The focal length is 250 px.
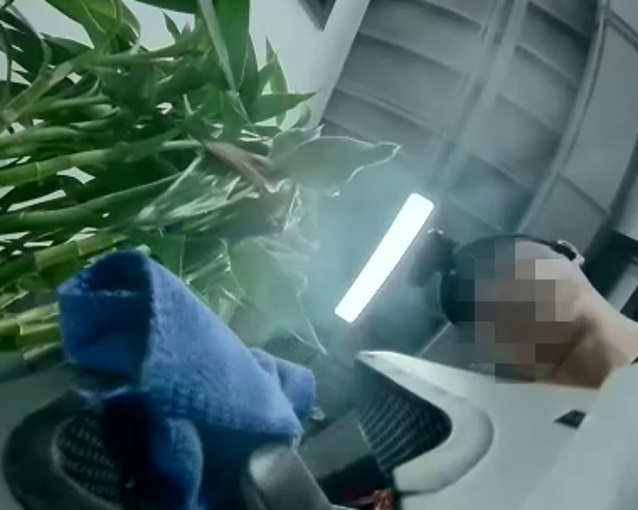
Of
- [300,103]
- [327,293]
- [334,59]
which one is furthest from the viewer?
[327,293]

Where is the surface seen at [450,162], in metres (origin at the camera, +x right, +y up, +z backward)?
(1.062, 0.705, -1.895)

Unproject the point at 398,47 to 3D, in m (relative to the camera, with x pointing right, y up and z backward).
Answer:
(0.732, 1.668, -1.724)

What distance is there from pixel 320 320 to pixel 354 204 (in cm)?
128.3

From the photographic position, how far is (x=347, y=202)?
2284mm

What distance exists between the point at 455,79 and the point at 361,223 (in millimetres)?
1444

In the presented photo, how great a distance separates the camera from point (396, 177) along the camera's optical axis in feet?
6.909

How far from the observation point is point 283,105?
0.363m

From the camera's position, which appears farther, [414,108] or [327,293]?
[327,293]

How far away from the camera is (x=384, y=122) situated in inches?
77.73

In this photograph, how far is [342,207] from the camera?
2310mm

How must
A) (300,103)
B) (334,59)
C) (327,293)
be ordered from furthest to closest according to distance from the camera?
1. (327,293)
2. (334,59)
3. (300,103)

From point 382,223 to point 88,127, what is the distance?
2232 millimetres

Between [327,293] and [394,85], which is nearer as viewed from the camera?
[394,85]

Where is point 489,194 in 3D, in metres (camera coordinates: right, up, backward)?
(1.418, 0.466, -1.950)

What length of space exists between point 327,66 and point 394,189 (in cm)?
112.8

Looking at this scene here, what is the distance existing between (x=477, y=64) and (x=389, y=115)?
2.759ft

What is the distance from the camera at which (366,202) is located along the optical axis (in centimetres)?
224.3

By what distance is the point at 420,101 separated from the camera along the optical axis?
1.847 m

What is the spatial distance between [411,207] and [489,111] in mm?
993

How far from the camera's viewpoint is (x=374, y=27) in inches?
66.56

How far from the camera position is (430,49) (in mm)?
1667

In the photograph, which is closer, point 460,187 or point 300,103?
point 300,103
